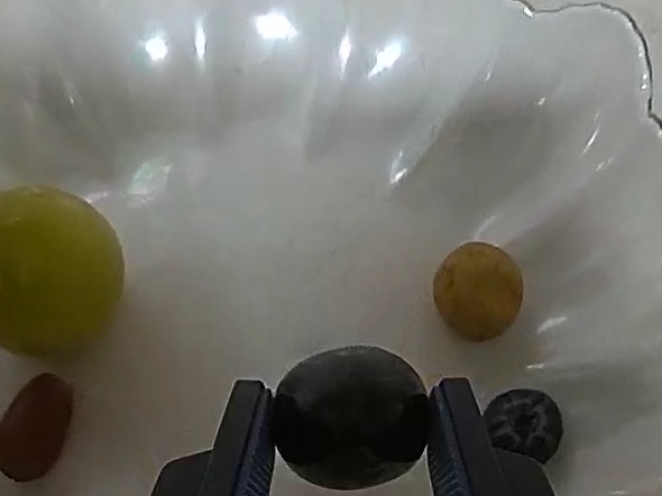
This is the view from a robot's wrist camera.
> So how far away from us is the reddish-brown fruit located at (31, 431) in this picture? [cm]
16.9 cm
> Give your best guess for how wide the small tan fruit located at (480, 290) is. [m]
0.026 m
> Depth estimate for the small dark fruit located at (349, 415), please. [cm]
11.2 cm
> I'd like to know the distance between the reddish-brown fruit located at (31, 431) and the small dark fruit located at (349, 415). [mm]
107 mm
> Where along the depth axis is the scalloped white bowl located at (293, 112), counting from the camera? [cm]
24.0 cm
